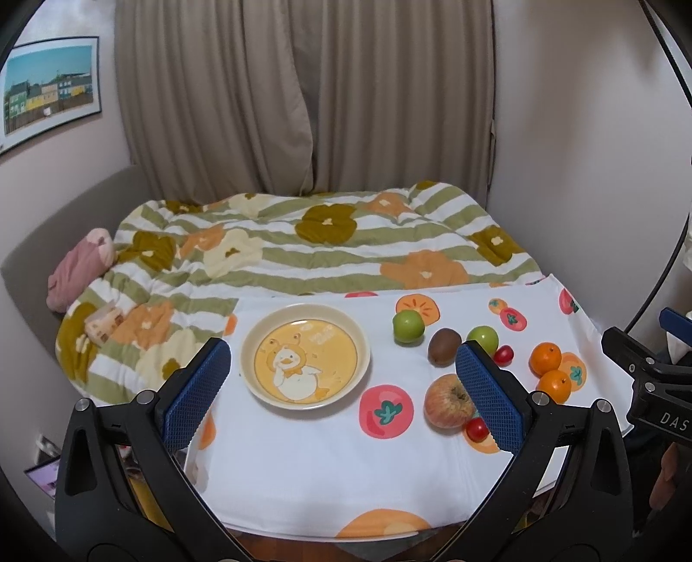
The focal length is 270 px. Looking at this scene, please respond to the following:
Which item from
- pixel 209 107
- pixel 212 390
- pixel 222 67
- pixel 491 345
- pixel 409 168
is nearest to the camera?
pixel 212 390

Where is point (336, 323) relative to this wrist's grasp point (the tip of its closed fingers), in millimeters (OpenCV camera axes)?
(-13, 62, 310)

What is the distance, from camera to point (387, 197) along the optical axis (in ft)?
4.20

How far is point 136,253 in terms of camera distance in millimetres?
870

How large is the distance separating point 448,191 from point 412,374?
1.02 metres

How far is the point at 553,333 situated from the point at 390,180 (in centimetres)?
121.7

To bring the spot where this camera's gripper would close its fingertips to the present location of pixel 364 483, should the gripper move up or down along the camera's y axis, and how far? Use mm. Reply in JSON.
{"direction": "down", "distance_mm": 224}

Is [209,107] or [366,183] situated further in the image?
[366,183]

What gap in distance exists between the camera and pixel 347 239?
3.272 feet

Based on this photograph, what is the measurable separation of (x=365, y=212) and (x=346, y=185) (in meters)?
0.44

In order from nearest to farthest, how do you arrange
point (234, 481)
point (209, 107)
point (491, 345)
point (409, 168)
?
point (234, 481)
point (491, 345)
point (209, 107)
point (409, 168)

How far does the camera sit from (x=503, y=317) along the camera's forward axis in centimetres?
44.0

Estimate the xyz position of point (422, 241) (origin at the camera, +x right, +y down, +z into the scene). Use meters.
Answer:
(0.286, -0.088, 0.945)

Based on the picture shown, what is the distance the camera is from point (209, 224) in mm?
1192

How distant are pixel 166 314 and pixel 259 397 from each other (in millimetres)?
632

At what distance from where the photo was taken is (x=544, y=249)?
0.97m

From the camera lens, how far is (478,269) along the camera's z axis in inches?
32.38

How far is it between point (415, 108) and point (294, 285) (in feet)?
3.58

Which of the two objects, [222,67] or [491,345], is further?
[222,67]

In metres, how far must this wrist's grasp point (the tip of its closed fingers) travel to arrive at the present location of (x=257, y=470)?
0.28

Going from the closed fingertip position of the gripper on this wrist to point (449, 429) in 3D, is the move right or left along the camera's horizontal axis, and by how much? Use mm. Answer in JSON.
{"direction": "right", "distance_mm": 140}

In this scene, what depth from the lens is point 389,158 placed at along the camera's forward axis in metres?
1.35

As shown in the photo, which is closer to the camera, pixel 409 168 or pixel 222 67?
pixel 222 67

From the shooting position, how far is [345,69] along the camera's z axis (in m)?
1.06

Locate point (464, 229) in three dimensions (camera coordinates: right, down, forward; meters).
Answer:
(0.520, -0.155, 1.068)

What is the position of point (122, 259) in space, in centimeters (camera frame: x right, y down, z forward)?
(-91.9, -2.3, 82.2)

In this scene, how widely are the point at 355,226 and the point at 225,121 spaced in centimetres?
88.0
